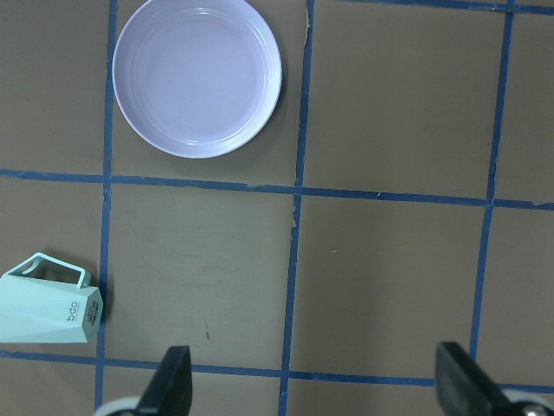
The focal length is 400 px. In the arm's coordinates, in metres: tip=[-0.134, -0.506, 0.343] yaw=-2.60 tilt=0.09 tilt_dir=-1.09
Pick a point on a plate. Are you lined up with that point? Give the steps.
Plate: at (196, 62)
Where the gripper would land: (290, 247)
Gap right in the picture ~ -0.111 m
Gap up in the picture ~ 0.231 m
Picture right, in the arm's axes = (cos(yaw), sin(yaw)) = (cos(-2.60), sin(-2.60)) = (-0.857, -0.516)
Picture up, in the arm's axes = (-sin(yaw), cos(yaw)) = (0.516, -0.857)
Move = gap right * picture right + gap up * picture up = -0.111 * (-0.857, -0.516) + 0.231 * (0.516, -0.857) = (0.214, -0.141) m
New position = tip + move = (-0.134, -0.506) + (0.214, -0.141) = (0.080, -0.647) m
Distance to move = sqrt(0.214**2 + (-0.141)**2) = 0.256 m
Lined up (within 0.02 m)? 0.256 >= 0.02, so no
